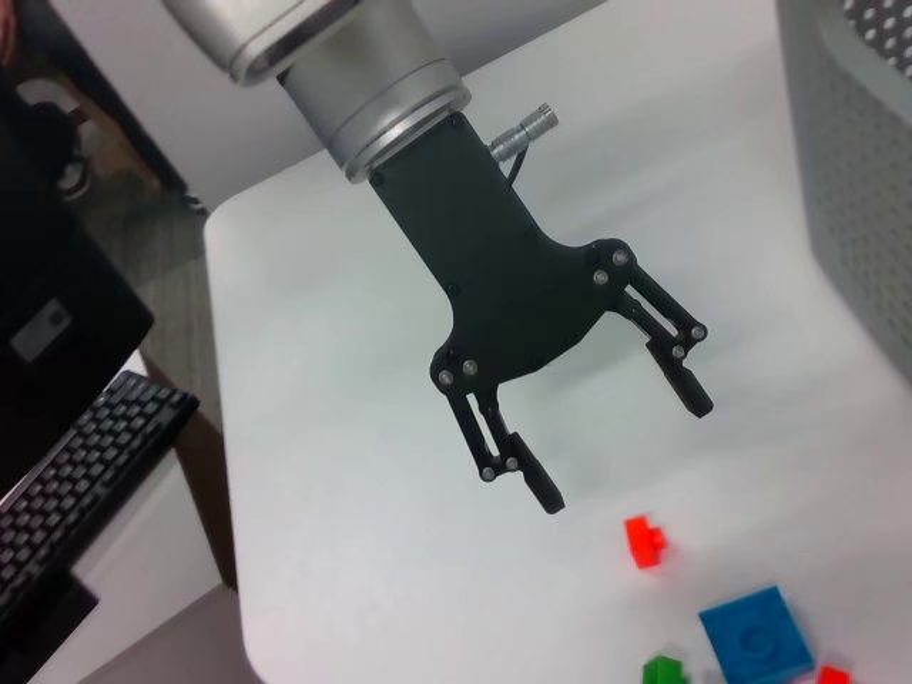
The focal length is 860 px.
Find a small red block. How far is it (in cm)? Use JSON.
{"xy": [644, 540], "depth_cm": 35.5}
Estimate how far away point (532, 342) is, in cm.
30.5
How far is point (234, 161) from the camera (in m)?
0.712
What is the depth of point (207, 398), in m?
1.699
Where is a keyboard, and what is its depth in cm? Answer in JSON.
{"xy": [87, 470], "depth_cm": 81.3}
